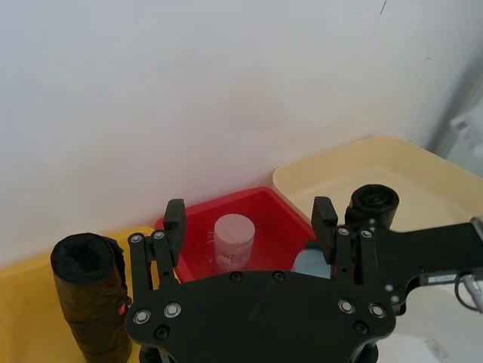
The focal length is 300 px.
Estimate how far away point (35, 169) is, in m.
0.279
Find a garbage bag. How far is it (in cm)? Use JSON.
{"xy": [91, 302], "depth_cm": 21.9}
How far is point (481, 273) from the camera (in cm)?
22.4
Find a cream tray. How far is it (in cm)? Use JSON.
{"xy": [392, 163], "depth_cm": 67.8}
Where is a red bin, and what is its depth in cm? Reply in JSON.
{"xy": [259, 204], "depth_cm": 47.2}
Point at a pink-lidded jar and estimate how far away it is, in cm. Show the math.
Location: (232, 240)
Edges: (213, 243), (253, 243)
Size in the image = 253 - 213 = 40 px
Physical size ≈ 4.9 cm
Distance from the camera = focal length × physical size / size in the image = 300 × 4.9 / 40 = 36.8 cm
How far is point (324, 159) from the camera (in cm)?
57.4
